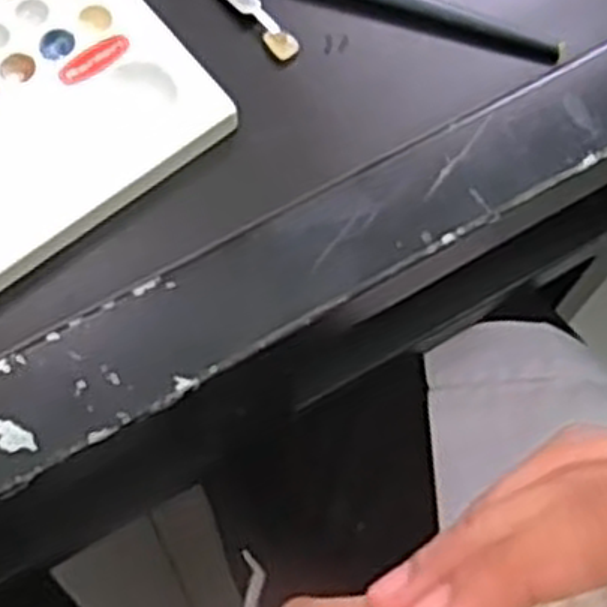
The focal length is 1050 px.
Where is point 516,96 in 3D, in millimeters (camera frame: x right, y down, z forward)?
(65, -63, 313)

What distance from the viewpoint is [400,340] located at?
392mm

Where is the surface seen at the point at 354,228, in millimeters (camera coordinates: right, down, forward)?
(15, -22, 299)

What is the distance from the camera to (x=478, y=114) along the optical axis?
0.31 metres

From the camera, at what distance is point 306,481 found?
454 millimetres

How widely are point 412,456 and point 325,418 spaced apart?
0.177 ft

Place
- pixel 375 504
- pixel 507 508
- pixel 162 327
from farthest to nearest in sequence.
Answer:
pixel 375 504, pixel 162 327, pixel 507 508

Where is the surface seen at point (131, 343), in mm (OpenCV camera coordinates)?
(-46, 10, 287)

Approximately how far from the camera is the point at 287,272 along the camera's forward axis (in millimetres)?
295

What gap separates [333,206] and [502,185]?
50 millimetres

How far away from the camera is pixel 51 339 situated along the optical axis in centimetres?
28.7

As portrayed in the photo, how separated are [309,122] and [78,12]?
0.08 metres

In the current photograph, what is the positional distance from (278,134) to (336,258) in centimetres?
4.3

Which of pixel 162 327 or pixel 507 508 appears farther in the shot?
pixel 162 327

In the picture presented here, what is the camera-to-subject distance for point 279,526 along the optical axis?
454 mm

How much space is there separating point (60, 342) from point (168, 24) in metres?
0.10

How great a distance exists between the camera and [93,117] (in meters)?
0.30

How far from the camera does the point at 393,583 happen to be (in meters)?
0.22

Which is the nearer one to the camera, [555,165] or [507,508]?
[507,508]

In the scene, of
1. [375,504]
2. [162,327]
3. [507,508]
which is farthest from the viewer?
[375,504]

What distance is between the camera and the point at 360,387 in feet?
1.47
